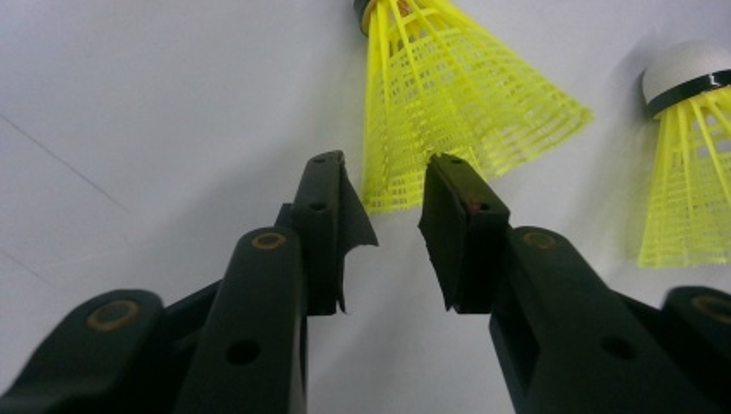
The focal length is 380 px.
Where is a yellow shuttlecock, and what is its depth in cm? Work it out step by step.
Position in the image: (687, 80)
Edges: (685, 43), (685, 264)
Apparent size = 264 − 43 = 221 px
Physical size ≈ 8.1 cm
Distance = focal length × physical size / apparent size = 380 × 8.1 / 221 = 13.9 cm
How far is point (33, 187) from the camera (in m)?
0.111
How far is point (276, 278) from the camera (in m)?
0.065
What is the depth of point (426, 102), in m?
0.098
